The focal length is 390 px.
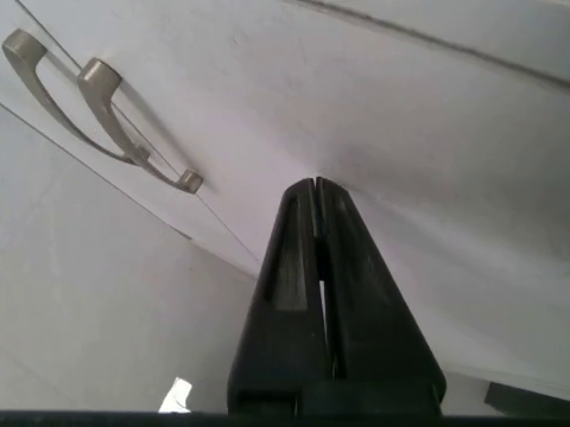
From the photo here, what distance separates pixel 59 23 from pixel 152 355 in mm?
908

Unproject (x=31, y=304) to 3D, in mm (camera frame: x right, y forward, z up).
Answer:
(-653, 1006, -234)

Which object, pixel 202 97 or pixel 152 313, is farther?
pixel 152 313

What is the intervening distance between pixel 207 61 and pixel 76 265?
1049 millimetres

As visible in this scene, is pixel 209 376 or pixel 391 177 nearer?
pixel 391 177

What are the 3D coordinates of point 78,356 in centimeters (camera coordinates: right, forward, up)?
(-50.2, 95.2, -34.9)

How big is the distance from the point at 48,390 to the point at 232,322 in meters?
0.480

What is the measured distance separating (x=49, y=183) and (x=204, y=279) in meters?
0.540

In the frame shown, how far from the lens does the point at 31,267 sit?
3.386ft

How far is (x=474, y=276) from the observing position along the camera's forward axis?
163mm

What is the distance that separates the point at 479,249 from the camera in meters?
0.137

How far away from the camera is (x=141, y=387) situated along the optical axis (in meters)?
0.911

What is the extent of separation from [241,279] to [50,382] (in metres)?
0.529

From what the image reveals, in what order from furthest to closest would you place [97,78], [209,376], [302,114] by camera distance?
1. [209,376]
2. [97,78]
3. [302,114]

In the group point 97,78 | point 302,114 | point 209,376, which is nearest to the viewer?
point 302,114

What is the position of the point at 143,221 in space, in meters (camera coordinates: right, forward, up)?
(-0.366, 1.009, -0.020)

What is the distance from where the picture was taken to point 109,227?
3.364 ft

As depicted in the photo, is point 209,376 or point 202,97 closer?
point 202,97

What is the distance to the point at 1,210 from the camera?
3.578ft

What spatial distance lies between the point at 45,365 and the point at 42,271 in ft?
0.783

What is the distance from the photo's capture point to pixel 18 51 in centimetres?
17.1

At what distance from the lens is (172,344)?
925mm

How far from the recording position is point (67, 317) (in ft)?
3.223
